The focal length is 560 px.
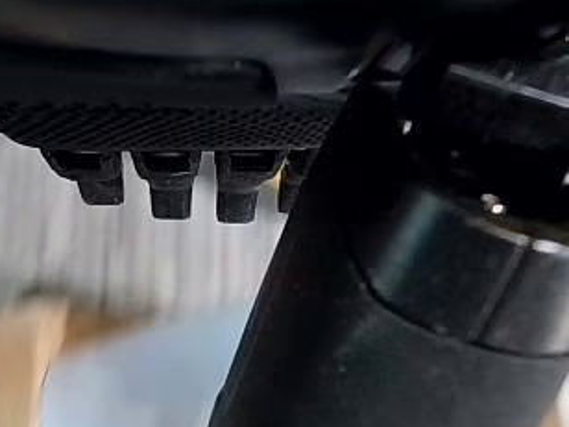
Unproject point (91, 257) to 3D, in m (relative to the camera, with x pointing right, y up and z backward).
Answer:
(-0.272, -0.060, -0.751)

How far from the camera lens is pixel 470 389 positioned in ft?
0.21

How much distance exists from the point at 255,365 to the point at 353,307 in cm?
1.8

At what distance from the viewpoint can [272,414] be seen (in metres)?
0.07

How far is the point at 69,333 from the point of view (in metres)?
0.49

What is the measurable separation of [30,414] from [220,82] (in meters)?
0.50

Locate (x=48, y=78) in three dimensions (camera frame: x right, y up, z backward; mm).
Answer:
(-27, 15, -62)

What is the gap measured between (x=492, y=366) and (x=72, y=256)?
2.421 ft

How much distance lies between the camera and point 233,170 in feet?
0.45

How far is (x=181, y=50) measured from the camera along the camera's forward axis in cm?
5.7

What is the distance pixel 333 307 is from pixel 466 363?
0.01 meters

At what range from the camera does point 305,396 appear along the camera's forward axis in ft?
0.22

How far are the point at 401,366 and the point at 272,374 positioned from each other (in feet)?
0.05

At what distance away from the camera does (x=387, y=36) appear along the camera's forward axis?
5.6 cm

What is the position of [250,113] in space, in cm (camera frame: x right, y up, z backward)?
(-0.5, 1.4, -7.8)

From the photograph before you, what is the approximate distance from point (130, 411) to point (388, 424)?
0.36 meters

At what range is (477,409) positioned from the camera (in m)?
0.07

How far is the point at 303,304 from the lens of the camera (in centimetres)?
6.6
